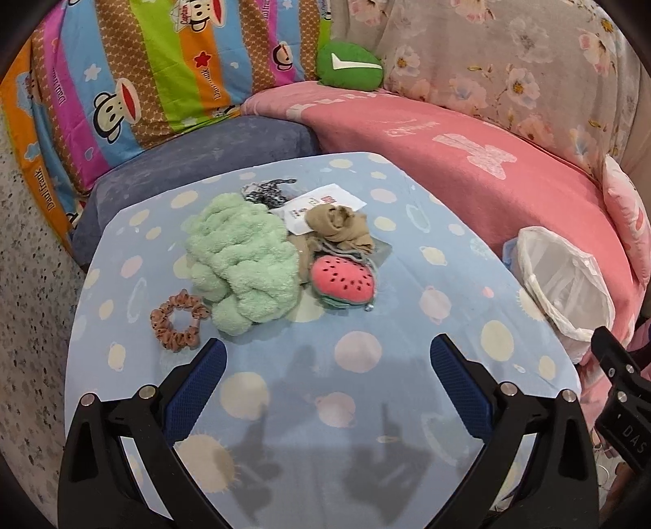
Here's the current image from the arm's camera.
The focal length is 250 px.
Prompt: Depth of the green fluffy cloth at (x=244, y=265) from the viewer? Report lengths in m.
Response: 0.211 metres

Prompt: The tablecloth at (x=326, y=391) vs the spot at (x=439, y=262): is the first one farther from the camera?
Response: No

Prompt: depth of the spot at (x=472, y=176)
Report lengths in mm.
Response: 453 millimetres

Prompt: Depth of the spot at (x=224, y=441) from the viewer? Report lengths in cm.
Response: 17.0 centimetres

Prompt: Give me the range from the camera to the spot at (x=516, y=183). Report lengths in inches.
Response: 17.0 inches

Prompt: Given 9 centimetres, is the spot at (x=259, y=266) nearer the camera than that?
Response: No

